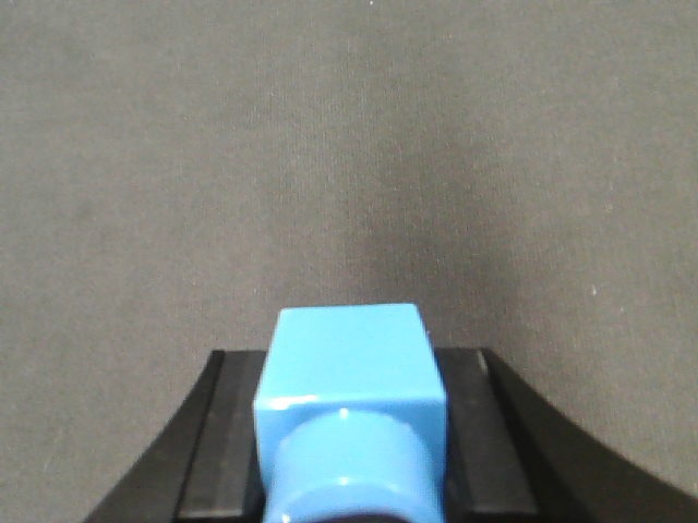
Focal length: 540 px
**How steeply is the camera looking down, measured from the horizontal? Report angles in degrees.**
Approx. 72°

